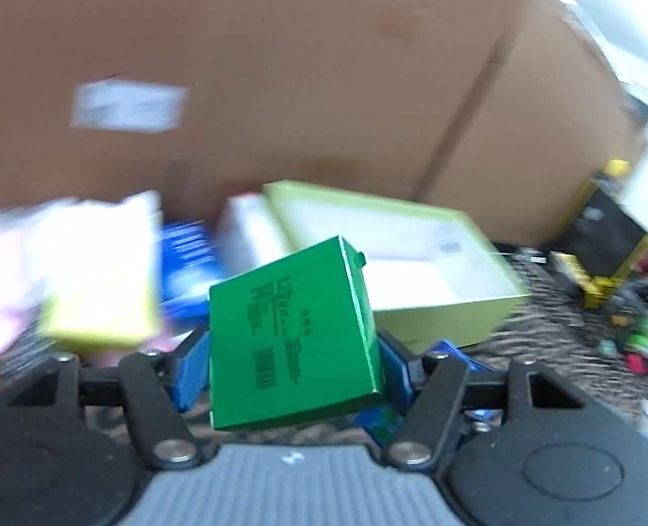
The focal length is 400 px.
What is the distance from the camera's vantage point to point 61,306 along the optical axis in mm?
198

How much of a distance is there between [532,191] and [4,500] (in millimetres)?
751

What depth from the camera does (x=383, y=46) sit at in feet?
1.11

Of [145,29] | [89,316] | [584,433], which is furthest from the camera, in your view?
[145,29]

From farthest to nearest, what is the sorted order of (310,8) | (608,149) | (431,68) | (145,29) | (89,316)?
(608,149)
(431,68)
(310,8)
(145,29)
(89,316)

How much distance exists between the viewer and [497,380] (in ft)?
0.31

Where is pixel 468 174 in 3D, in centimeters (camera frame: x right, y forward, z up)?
(20.4, 52.6, 12.1)

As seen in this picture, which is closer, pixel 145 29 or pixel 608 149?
pixel 145 29

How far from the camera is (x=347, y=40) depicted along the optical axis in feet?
1.05

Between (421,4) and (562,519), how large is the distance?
1.315 feet

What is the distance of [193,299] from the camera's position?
0.913 ft

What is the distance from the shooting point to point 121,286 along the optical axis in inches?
9.18

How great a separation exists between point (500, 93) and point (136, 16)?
42.8 centimetres

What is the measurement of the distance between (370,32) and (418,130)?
0.14 meters

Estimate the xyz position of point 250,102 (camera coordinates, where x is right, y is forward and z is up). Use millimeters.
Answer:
(-62, 324, 140)

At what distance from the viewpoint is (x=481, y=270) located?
0.48m

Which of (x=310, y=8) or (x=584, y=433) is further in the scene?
(x=310, y=8)

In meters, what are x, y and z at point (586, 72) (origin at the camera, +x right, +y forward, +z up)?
(0.435, 0.491, 0.296)

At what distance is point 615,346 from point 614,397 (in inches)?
8.26

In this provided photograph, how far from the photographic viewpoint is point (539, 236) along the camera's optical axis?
30.10 inches

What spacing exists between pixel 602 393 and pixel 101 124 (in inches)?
29.55

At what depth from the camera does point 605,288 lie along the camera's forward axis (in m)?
0.72
